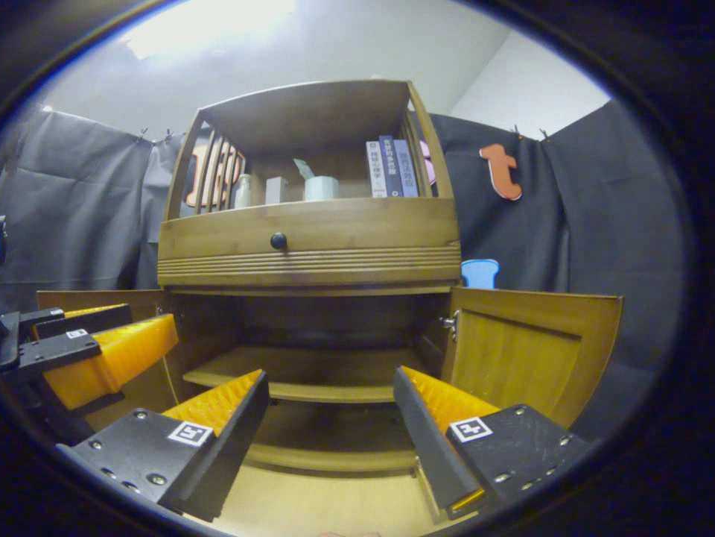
pixel <405, 352> depth value	66 cm
estimated depth of pixel <395, 364>	56 cm
depth excess of pixel <348, 320> over pixel <389, 358>	12 cm
pixel <258, 161> / pixel <389, 358> distance	91 cm
shallower of pixel <258, 161> and pixel <334, 259>	pixel <334, 259>
pixel <295, 316> camera depth	72 cm
